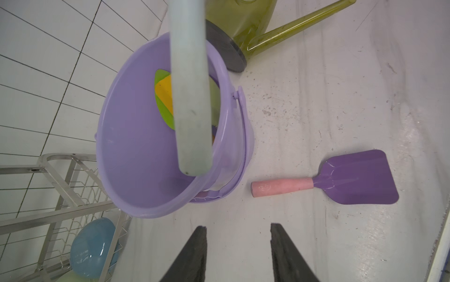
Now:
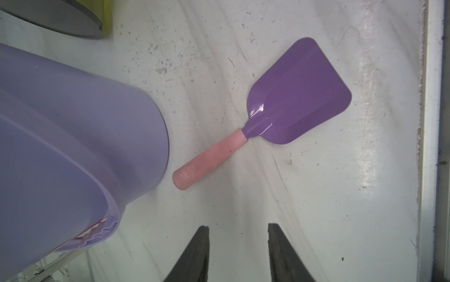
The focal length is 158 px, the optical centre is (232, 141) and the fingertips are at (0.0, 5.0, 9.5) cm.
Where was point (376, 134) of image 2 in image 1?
[406, 229]
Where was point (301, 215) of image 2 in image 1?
[330, 258]
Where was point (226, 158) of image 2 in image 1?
[292, 191]
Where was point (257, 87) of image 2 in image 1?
[334, 159]
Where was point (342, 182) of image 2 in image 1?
[370, 249]
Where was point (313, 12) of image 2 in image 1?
[388, 135]
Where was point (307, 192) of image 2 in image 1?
[341, 244]
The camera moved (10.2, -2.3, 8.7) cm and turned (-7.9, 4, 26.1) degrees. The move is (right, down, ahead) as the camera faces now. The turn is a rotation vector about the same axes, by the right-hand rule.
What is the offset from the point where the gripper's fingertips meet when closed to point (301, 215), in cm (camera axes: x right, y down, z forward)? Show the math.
Match in image 1: (330, 258)
Lens distortion: small, but non-square pixels can throw off triangulation
Depth by eye ≈ 17.4 cm
Right of the camera ≈ 7.5 cm
Down from the camera ≈ 7.6 cm
From the fingertips = (right, down, depth) - fingertips = (7.5, 7.6, 17.4) - (0.0, 5.0, 9.5) = (7.5, 2.6, 7.9) cm
Would closing now pinch that exact spot? no
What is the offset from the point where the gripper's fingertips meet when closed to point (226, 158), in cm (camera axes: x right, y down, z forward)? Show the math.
Match in image 1: (292, 191)
Lens distortion: small
Without the rotation = (292, 191) rotated by (7.9, -4, -26.1) degrees = (289, 140)
Parallax in x = 289 - 226 = 63 px
Pixels from centre = 289 - 232 = 57 px
Depth = (focal length * move right - pixels from centre * move ahead) / parallax = (158 * 10.2 - 57 * 8.7) / 63 = (1611.6 - 495.9) / 63 = 1115.7 / 63 = 17.7 cm
Right of the camera ≈ -0.7 cm
Down from the camera ≈ 1.7 cm
From the fingertips = (right, down, depth) - fingertips = (-0.7, 1.7, 17.7) - (0.0, 5.0, 9.5) = (-0.7, -3.3, 8.2) cm
Would closing now pinch that exact spot? no
